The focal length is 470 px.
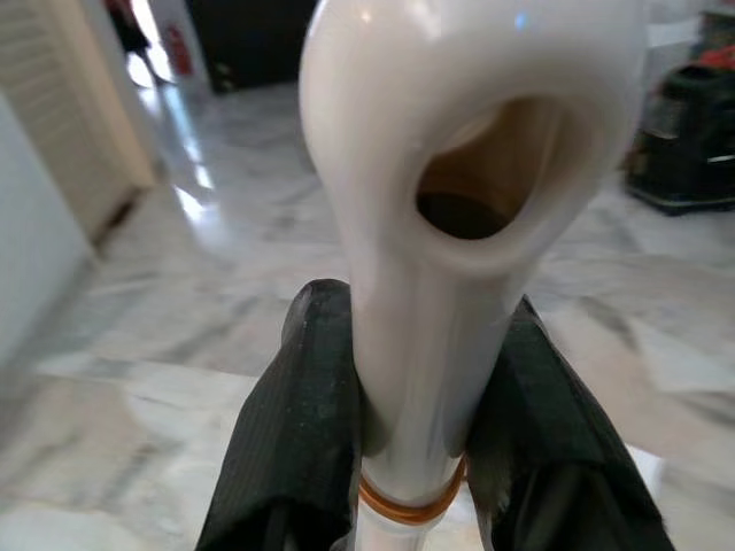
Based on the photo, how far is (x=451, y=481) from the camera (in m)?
0.090

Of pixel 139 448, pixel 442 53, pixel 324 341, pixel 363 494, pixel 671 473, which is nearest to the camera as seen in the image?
pixel 442 53

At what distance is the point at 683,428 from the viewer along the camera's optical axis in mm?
907

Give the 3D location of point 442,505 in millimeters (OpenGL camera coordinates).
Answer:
(14, -48, -95)

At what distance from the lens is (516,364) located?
70 millimetres

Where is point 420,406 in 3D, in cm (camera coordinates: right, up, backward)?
(0.7, -1.9, -6.7)

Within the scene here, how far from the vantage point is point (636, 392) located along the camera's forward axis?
97.5cm

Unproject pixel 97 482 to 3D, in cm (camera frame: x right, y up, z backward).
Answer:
(-55.7, -42.5, -94.2)

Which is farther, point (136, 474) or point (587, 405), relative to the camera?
point (136, 474)

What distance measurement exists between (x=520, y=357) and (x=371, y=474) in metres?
0.037

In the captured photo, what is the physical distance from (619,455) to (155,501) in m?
1.042

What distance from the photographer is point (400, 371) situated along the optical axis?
0.063 meters

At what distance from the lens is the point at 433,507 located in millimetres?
94

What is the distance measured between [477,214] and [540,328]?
0.027m

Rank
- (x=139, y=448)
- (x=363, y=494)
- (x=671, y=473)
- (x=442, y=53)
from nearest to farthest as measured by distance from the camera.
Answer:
1. (x=442, y=53)
2. (x=363, y=494)
3. (x=671, y=473)
4. (x=139, y=448)

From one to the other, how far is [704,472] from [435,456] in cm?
103.0

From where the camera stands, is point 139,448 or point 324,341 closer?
point 324,341

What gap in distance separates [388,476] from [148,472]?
1045 millimetres

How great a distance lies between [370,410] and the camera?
7.1 cm

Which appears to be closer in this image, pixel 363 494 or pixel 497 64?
pixel 497 64

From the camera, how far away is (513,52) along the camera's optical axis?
0.048 metres

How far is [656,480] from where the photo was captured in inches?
33.17
